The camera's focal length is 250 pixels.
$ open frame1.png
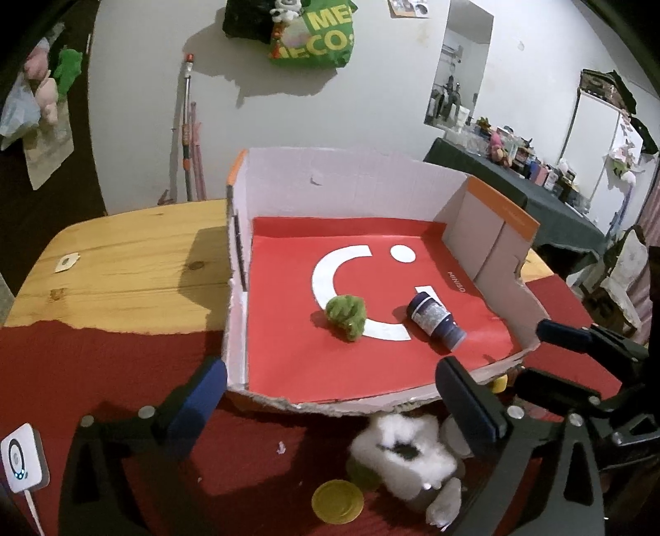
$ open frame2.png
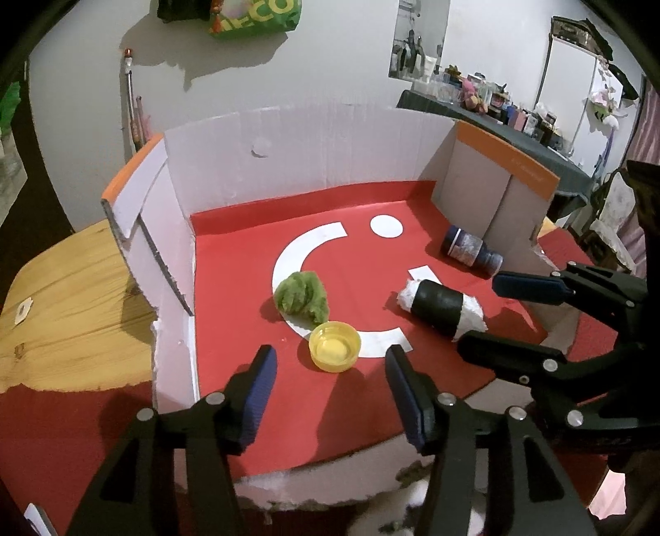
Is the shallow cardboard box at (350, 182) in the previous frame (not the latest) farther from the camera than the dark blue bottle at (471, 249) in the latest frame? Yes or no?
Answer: Yes
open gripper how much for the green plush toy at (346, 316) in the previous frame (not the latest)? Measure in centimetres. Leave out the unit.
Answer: 3.5
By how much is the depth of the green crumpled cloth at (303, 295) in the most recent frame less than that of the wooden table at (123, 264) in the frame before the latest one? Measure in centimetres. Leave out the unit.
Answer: 8.3
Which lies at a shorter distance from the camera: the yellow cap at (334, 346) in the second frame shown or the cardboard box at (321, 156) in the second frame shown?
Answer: yellow cap
